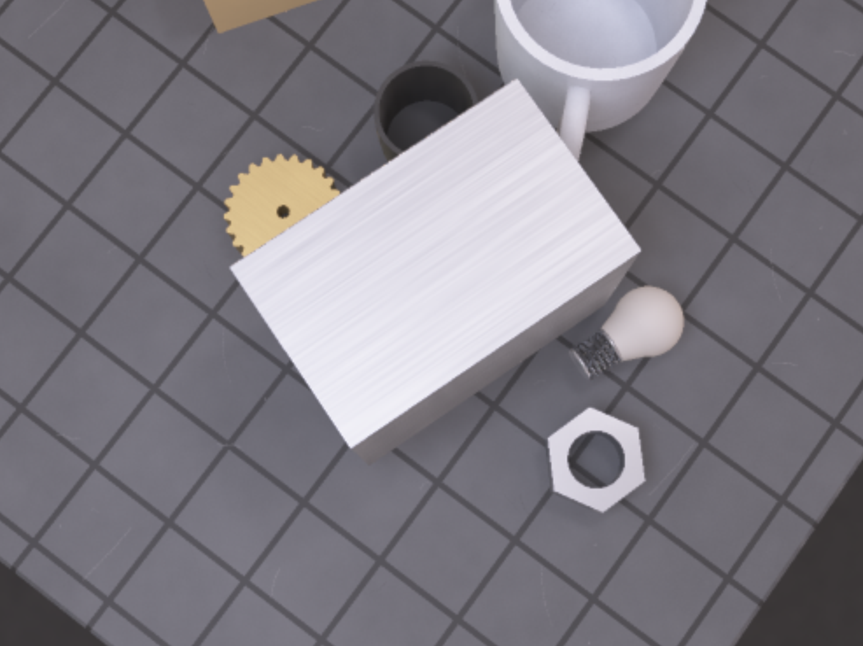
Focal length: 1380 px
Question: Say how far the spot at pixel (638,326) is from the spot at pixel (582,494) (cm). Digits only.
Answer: 7

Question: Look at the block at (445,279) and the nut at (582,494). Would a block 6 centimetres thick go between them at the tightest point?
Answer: no

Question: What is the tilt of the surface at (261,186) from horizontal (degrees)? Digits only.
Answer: 0

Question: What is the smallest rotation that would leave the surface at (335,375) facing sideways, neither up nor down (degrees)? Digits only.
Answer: 90

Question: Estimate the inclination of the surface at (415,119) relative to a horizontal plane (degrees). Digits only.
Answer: 0

